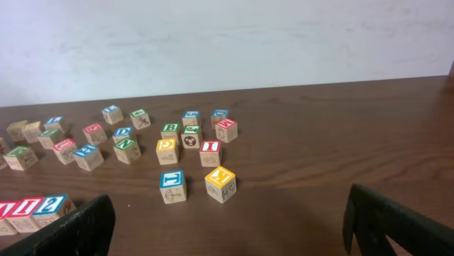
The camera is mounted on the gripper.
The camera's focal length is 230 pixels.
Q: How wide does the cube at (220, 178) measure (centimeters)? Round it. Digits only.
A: 4
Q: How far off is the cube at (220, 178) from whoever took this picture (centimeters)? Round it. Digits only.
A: 30
